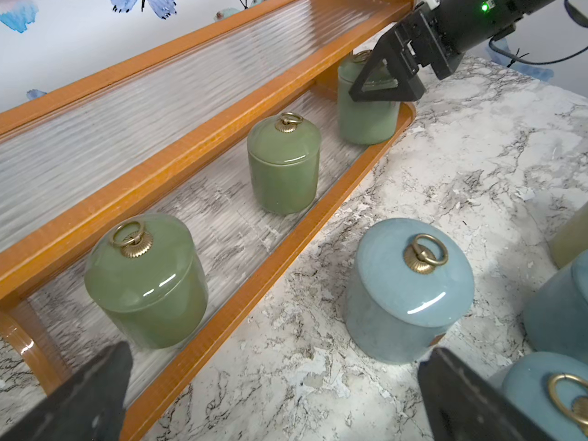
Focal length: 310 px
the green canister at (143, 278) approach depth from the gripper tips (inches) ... 3.5
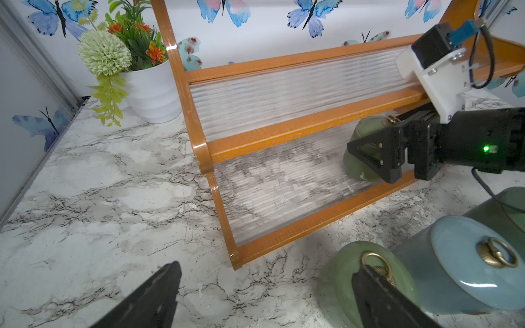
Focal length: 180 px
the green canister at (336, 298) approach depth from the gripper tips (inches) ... 1.4
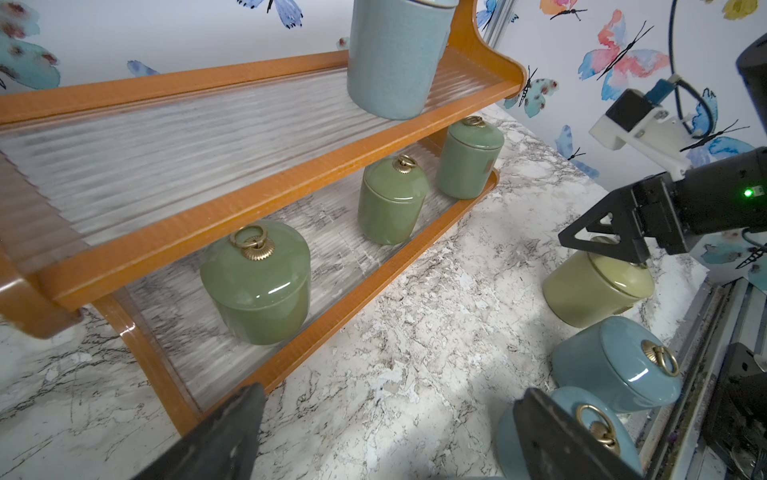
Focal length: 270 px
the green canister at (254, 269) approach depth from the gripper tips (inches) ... 3.7
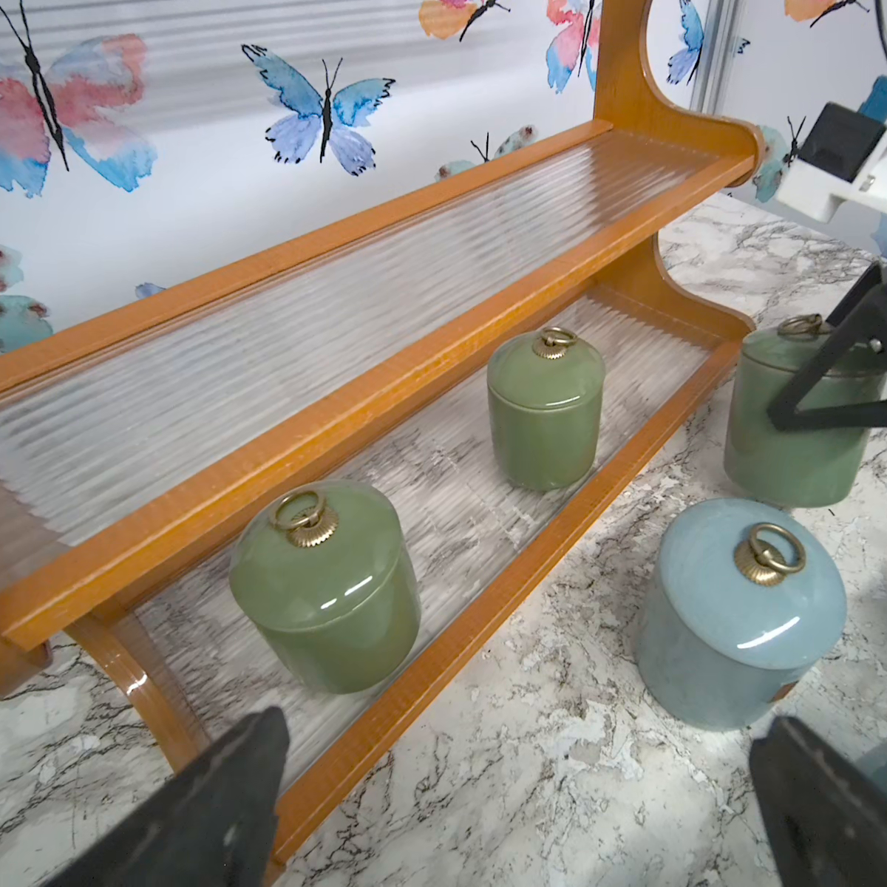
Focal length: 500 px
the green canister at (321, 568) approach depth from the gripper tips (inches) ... 4.0
